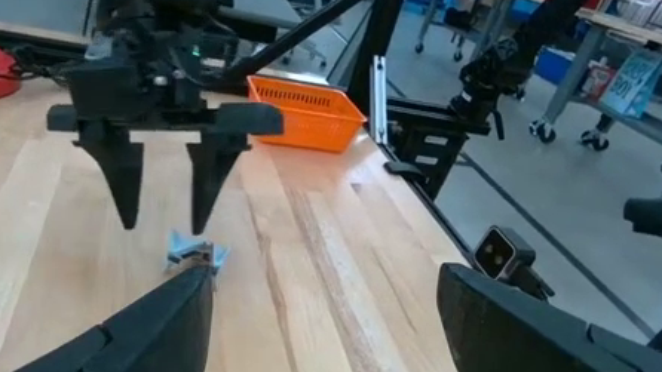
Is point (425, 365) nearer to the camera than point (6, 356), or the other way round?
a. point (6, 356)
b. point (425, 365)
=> a
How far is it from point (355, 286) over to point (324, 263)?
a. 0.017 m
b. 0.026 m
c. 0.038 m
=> c
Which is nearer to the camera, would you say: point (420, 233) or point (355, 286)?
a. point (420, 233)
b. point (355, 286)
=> b
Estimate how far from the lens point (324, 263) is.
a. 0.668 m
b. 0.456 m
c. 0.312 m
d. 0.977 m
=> b
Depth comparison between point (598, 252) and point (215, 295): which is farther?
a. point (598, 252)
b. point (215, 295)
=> a
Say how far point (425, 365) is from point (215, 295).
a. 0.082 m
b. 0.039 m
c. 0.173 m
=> c
